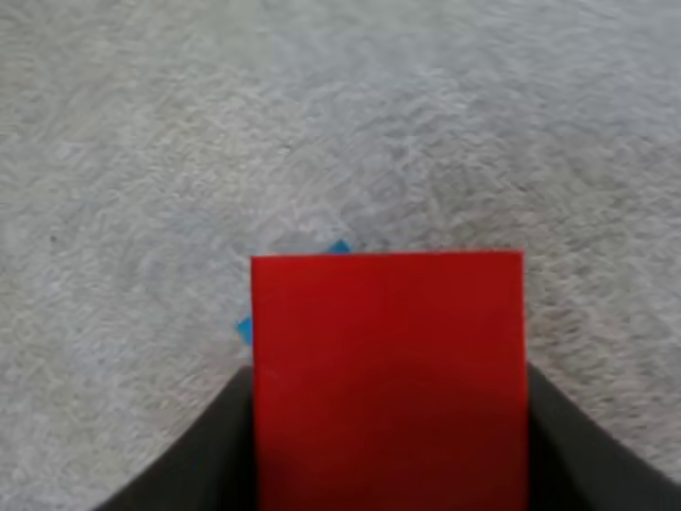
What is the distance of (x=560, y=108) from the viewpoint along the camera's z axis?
0.770 ft

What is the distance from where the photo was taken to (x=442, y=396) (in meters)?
0.097

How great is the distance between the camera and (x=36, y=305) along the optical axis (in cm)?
22.5

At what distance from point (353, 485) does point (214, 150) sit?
16.2 centimetres

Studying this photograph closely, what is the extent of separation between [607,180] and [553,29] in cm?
5.9

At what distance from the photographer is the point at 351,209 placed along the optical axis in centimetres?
22.9

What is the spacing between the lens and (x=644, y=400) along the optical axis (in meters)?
0.221

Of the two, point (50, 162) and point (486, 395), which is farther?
point (50, 162)

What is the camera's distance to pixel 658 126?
234 millimetres

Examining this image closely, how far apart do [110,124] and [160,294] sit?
6.4cm

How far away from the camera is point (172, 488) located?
0.080 meters

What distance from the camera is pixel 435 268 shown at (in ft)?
0.320

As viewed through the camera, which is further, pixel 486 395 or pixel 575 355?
pixel 575 355

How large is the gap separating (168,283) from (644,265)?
0.542 ft

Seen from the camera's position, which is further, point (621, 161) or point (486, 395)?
point (621, 161)

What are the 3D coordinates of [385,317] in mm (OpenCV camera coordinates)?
(6, 8, 96)

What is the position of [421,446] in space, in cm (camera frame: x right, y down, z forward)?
(1.1, 2.7, 9.7)

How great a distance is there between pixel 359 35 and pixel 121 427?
16.1 cm

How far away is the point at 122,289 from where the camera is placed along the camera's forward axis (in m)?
0.225

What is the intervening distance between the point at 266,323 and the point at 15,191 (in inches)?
6.81

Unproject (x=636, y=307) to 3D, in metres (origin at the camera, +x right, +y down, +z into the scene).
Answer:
(0.099, 0.014, 0.225)
